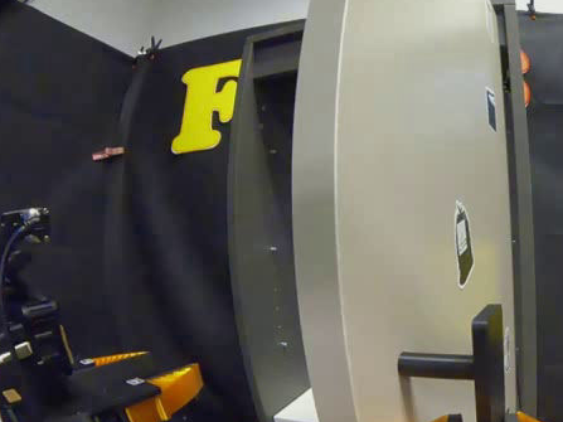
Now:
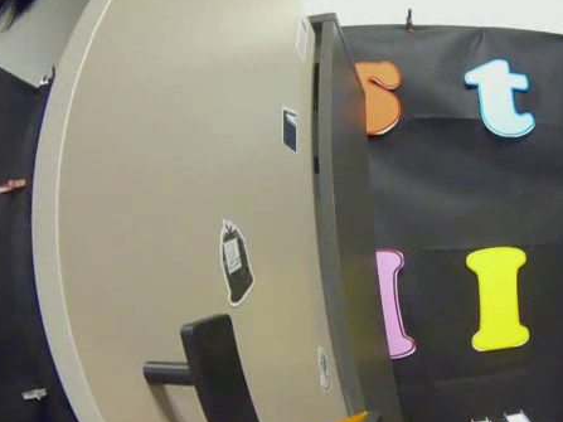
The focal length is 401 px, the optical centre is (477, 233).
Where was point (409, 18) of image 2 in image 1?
[532, 4]
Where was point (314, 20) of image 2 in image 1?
[495, 3]
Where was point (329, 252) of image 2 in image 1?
[525, 235]
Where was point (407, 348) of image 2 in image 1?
hidden
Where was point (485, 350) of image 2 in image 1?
out of view
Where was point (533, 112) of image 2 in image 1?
out of view
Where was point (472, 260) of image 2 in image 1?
out of view
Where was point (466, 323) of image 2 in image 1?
out of view
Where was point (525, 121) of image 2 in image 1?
out of view
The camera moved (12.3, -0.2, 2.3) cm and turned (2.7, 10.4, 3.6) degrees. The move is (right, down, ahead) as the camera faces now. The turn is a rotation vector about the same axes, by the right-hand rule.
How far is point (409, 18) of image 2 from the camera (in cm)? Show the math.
In image 1: (532, 4)
Lens distortion: too large to triangulate
Depth ≈ 100.5 cm
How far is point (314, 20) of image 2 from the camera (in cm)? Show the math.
In image 1: (495, 3)
Lens distortion: too large to triangulate
Depth ≈ 39.3 cm
